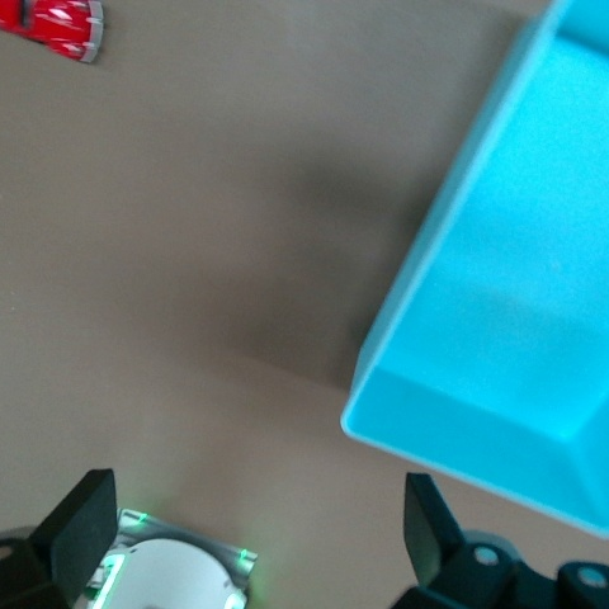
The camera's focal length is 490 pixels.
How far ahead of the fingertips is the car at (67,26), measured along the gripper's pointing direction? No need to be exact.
22cm

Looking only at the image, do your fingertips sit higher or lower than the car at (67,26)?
lower

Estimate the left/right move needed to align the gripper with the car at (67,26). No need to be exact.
15cm left

